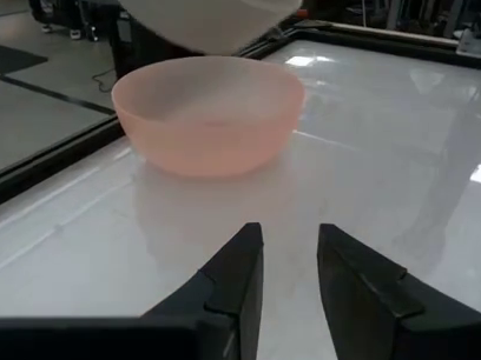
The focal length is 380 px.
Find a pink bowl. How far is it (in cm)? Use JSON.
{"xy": [209, 113], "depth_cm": 42.8}
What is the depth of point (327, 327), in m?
0.23
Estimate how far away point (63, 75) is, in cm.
285.1
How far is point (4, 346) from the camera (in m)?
0.04
